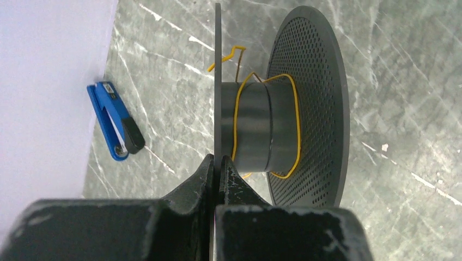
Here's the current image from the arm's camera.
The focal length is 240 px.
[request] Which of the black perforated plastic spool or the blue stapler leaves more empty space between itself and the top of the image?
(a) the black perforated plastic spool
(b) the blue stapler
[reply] b
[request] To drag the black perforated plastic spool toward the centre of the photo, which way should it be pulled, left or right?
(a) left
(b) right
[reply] a
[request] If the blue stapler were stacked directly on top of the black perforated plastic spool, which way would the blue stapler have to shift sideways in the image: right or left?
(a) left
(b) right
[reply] b
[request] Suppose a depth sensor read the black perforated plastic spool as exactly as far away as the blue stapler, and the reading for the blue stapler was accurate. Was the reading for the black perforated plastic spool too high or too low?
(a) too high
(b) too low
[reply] a
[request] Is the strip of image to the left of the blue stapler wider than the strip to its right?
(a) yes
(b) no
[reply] b
